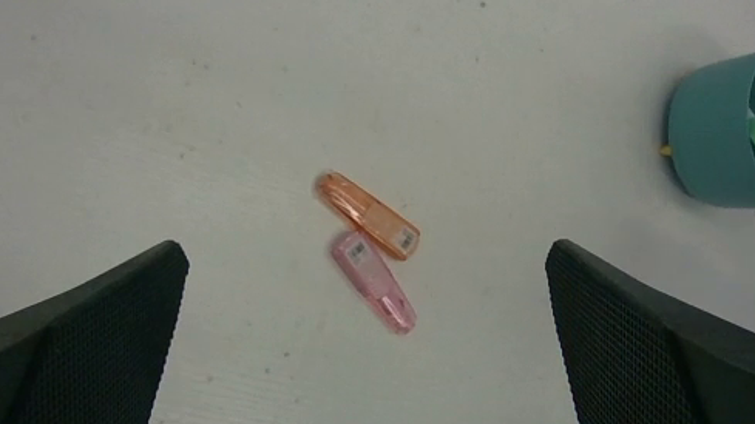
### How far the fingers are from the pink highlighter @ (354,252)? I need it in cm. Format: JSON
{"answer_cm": 26.2}

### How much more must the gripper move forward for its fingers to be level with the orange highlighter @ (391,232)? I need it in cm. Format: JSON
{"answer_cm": 17.8}

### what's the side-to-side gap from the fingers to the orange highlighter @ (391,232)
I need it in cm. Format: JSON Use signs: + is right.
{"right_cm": 0.9}

